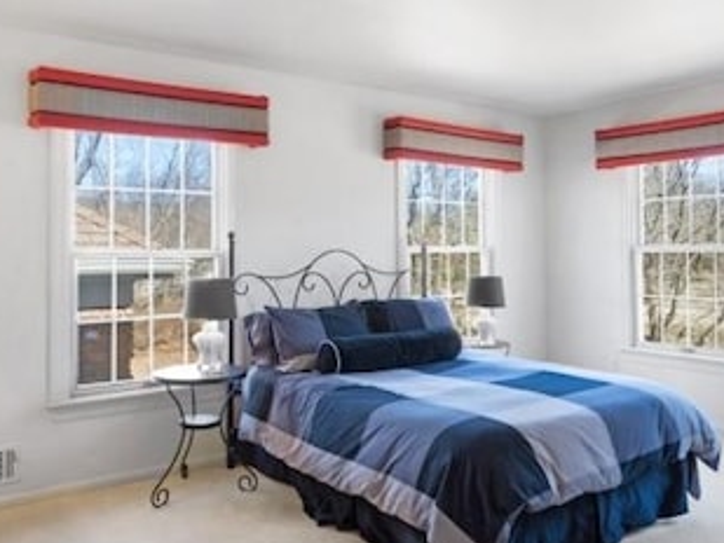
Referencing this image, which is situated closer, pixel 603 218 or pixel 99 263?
pixel 99 263

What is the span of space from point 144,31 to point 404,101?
196 cm

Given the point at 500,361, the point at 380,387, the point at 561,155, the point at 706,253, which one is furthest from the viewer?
the point at 561,155

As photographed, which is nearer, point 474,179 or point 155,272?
point 155,272

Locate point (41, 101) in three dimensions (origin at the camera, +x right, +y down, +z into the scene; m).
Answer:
(-1.59, -0.85, 3.61)

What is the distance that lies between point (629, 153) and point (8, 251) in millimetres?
4036

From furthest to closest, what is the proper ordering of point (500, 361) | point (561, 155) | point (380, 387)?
point (561, 155) > point (500, 361) > point (380, 387)

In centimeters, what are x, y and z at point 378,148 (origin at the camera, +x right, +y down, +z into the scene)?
(12, -86, 494)

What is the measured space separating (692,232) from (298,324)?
290cm

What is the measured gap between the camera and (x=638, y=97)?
5.11 metres

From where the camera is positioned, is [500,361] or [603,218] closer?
[500,361]

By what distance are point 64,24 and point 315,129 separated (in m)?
1.62

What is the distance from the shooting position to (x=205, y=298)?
3.72 meters

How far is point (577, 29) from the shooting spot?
363 centimetres

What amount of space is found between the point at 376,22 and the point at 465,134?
1.81 m

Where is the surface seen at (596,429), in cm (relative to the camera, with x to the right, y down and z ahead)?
(95, 64, 289)

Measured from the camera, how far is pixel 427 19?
3.51m

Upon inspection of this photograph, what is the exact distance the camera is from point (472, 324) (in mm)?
5486

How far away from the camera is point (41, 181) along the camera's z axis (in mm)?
3766

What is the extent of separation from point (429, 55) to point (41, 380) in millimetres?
2755

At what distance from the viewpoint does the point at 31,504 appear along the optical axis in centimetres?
366

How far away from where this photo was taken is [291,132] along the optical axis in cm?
458

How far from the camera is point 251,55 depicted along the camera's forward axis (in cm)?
415
